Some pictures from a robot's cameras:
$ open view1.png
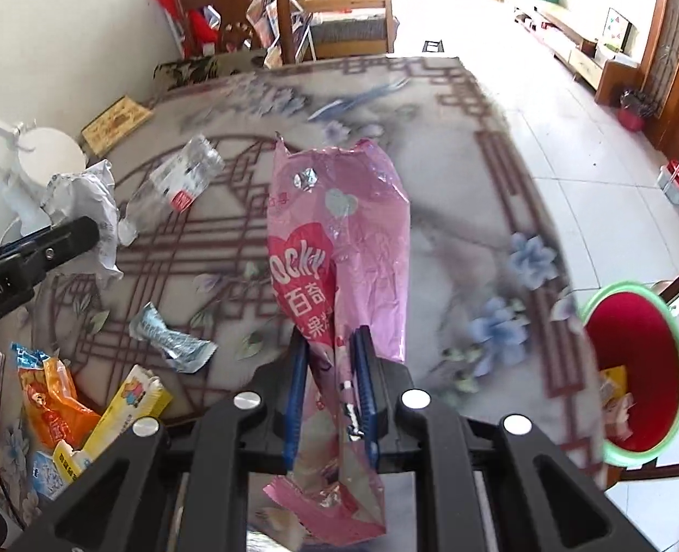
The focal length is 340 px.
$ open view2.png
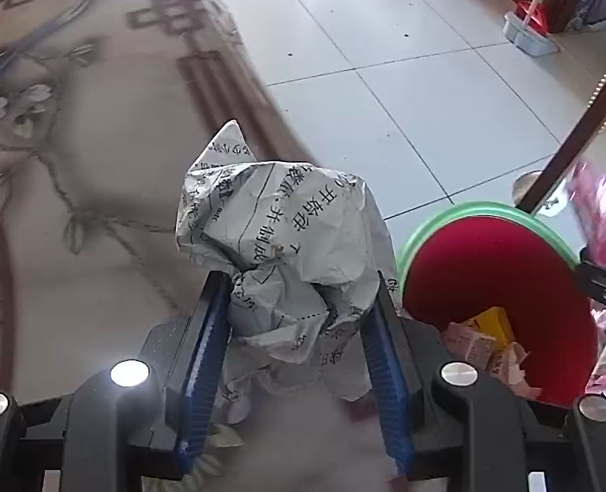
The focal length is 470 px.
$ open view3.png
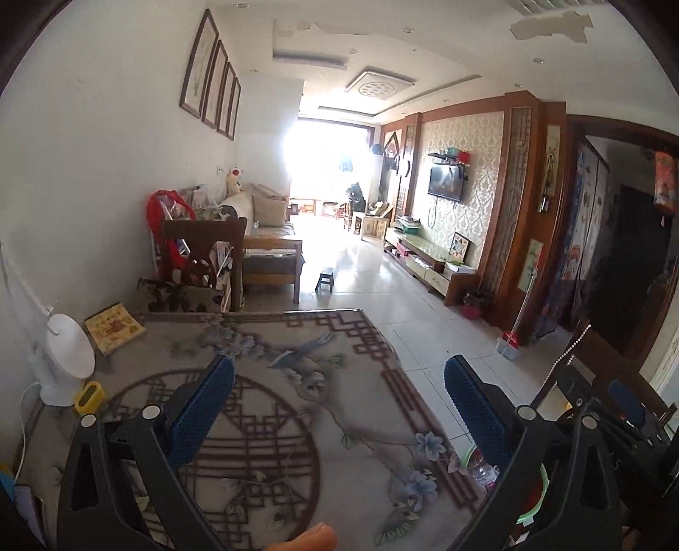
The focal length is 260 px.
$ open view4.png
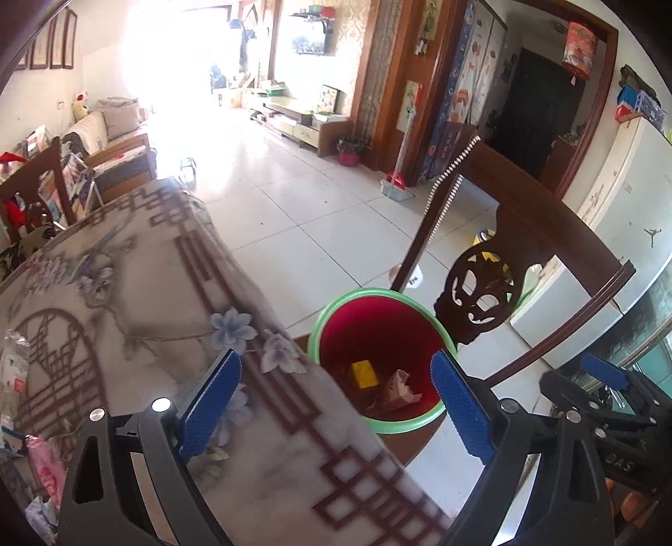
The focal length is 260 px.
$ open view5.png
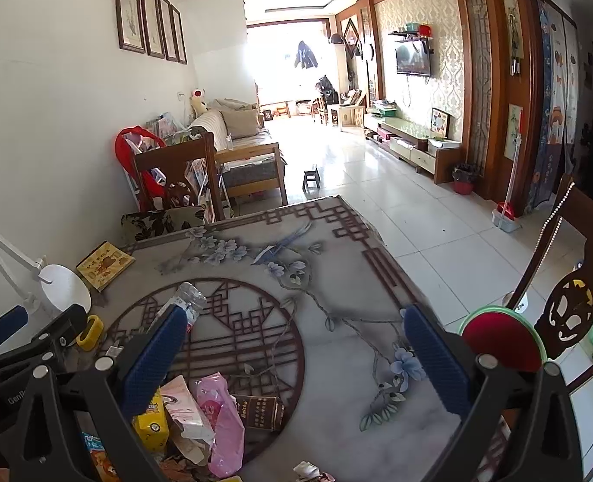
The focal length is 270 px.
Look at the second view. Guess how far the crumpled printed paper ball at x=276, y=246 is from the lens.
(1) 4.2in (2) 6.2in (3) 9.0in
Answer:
1
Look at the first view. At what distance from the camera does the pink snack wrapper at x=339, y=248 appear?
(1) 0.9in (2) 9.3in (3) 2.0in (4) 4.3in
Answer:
4
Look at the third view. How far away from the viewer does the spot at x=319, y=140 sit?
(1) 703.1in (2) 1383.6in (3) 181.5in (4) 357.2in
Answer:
3
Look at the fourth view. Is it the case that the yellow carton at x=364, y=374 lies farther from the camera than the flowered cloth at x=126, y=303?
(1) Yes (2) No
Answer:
1
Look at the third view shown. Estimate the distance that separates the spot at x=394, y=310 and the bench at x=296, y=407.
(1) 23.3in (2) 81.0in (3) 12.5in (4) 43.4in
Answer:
2
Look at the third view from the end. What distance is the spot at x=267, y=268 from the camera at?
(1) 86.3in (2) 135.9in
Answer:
1
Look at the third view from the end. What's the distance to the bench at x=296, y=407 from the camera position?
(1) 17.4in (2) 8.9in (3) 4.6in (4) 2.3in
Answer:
1
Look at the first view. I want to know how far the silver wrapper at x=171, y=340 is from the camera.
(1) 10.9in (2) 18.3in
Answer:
1
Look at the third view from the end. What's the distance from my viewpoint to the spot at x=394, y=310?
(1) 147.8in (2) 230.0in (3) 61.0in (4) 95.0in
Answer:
4
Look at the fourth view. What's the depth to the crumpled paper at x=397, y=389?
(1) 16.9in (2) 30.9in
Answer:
1
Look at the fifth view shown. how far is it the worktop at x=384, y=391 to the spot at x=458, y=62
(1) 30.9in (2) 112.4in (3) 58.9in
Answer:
2
